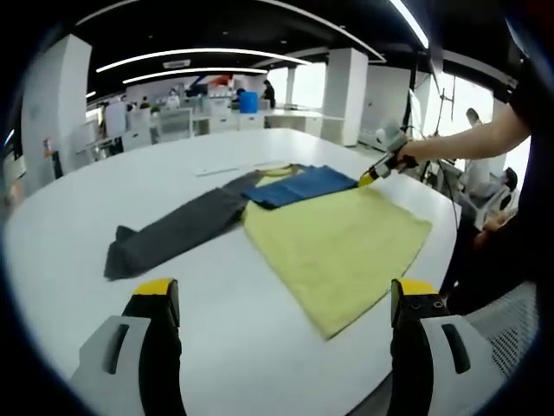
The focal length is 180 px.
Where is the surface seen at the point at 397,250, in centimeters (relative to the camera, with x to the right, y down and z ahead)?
(20.3, 8.1, 27.7)

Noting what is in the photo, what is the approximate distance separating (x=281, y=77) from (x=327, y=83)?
2.742 metres

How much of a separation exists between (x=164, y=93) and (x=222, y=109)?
15.652ft

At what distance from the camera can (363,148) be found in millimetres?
4300

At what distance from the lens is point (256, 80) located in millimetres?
5890

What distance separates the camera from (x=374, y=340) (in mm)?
150

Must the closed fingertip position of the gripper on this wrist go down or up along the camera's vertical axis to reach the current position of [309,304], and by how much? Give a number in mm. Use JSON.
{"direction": "down", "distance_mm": 69}

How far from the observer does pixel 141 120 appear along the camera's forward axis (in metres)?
1.507

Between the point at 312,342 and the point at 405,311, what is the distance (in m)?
0.133

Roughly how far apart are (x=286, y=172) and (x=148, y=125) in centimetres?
208.5

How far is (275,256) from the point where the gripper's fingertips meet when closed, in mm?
138

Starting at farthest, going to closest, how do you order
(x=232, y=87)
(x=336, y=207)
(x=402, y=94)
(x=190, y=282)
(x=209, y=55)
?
(x=232, y=87) > (x=209, y=55) > (x=402, y=94) > (x=336, y=207) > (x=190, y=282)

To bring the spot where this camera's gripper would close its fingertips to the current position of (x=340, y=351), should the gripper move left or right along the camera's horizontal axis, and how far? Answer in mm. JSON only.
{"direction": "right", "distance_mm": 62}

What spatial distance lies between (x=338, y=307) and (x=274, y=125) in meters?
3.603

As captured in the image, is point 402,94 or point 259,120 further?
point 402,94

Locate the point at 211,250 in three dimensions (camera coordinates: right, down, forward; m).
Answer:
(-0.110, 0.070, 0.257)

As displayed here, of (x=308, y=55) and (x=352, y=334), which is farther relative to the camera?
(x=308, y=55)

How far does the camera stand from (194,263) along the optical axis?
233 millimetres

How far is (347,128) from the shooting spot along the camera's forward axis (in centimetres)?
397.9

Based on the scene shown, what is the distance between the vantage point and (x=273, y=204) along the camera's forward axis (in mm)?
361

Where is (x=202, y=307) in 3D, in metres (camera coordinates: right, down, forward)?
(-0.096, 0.121, 0.177)

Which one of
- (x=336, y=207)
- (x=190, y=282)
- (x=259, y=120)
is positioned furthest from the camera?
(x=259, y=120)

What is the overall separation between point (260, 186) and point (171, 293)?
352 millimetres

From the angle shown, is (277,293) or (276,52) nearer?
(277,293)

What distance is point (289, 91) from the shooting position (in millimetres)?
5666

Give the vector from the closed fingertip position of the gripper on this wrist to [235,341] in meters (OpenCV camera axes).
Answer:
(-0.048, 0.093, 0.024)

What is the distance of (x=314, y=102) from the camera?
5.040 m
